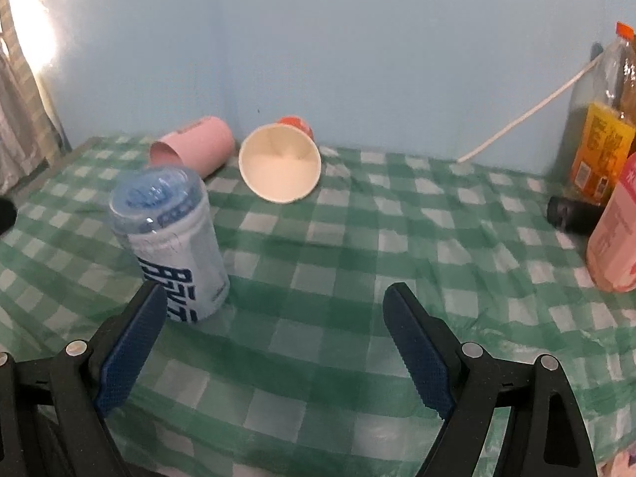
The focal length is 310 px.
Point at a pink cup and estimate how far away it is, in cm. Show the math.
Location: (203, 144)
Endpoints: (182, 128), (204, 178)
Apparent size = √((204 - 182)² + (178 - 128)²) = 55 px
True size ≈ 6.7 cm
Distance from the camera = focal length × true size / apparent size = 310 × 6.7 / 55 = 37.8 cm
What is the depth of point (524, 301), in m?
0.192
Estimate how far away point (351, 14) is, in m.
0.322
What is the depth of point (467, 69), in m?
0.309
